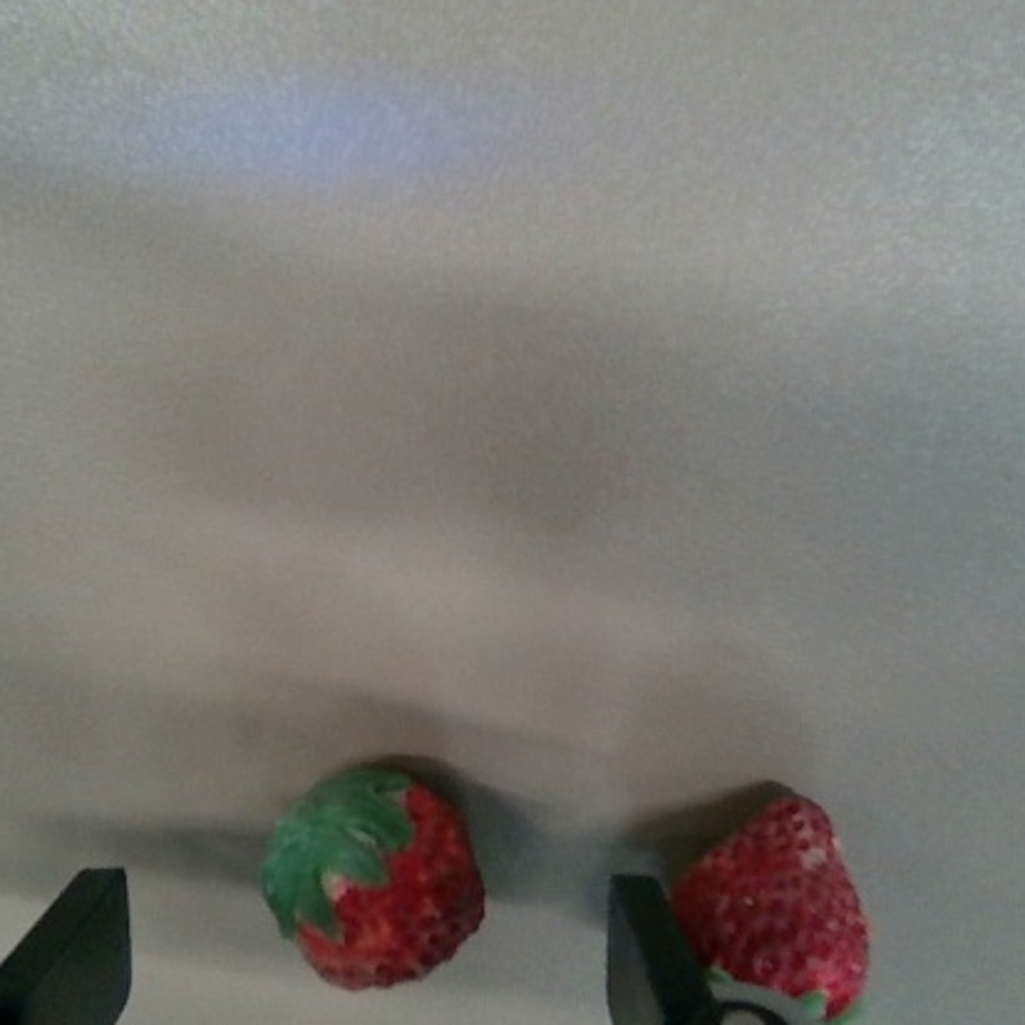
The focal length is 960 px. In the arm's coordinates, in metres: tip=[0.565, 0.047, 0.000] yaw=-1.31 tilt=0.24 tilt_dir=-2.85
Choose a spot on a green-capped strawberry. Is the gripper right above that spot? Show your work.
Green-capped strawberry: at (375, 877)
Going straight down, the gripper lands at: (377, 906)
Gap right in the image ≈ 0.001 m
Gap up in the image ≈ 0.023 m
Image right, in the arm's axes = (cos(yaw), sin(yaw)) = (cos(-1.31), sin(-1.31)) = (0.258, -0.966)
Image up, in the arm's axes = (-sin(yaw), cos(yaw)) = (0.966, 0.258)
Move = gap right × image right + gap up × image up = 0.001 × (0.258, -0.966) + 0.023 × (0.966, 0.258) = (0.022, 0.005) m
Target = tip + move = (0.565, 0.047) + (0.022, 0.005) = (0.587, 0.052) m
Distance to move = √(0.022² + 0.005²) = 0.023 m
Lined up (within 0.02 m)? 0.023 ≥ 0.02, so no
